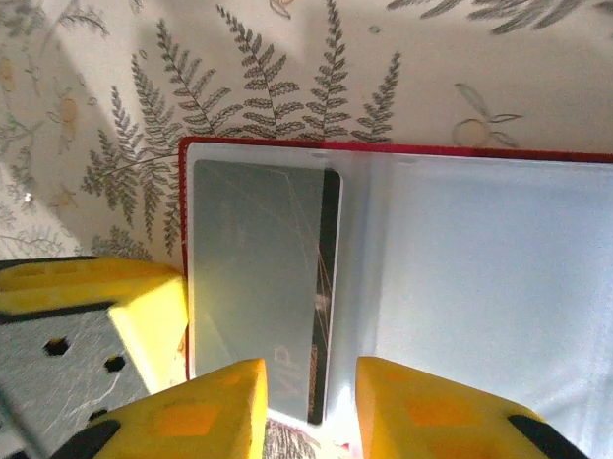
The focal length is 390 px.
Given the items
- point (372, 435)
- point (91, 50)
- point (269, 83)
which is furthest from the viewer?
point (91, 50)

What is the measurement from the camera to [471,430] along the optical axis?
6.0cm

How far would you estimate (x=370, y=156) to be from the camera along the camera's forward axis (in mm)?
107

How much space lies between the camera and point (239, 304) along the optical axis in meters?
0.13

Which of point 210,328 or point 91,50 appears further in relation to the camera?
point 91,50

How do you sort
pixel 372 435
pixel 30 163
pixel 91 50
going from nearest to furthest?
pixel 372 435 < pixel 91 50 < pixel 30 163

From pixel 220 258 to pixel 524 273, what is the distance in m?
0.09

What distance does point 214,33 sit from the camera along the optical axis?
0.14m

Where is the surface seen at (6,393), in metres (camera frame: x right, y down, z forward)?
(-0.081, 0.044, 0.103)

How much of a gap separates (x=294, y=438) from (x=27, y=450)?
0.09 meters

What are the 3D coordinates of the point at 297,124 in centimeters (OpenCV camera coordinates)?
(-0.3, -3.4, 12.6)

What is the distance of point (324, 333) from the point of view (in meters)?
0.12

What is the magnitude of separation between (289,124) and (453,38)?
5.4cm

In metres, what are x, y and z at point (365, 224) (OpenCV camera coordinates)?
(0.017, -0.001, 0.110)

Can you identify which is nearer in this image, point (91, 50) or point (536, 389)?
point (536, 389)

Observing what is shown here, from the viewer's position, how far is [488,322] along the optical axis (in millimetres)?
98

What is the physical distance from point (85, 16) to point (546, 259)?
0.20 m

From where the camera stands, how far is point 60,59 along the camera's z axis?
0.18 metres

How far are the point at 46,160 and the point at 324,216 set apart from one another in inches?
6.57

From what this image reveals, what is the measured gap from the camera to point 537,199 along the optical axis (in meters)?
0.09

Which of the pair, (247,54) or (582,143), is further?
(247,54)

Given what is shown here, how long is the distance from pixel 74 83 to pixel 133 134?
0.05 m

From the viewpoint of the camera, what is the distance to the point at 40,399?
10.8 centimetres
